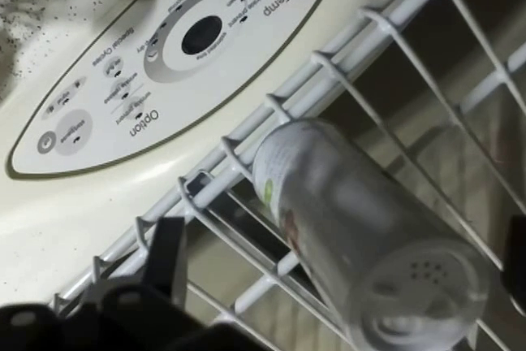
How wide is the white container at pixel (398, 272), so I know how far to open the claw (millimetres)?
around 37 mm
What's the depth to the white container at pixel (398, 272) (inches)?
around 5.8 in
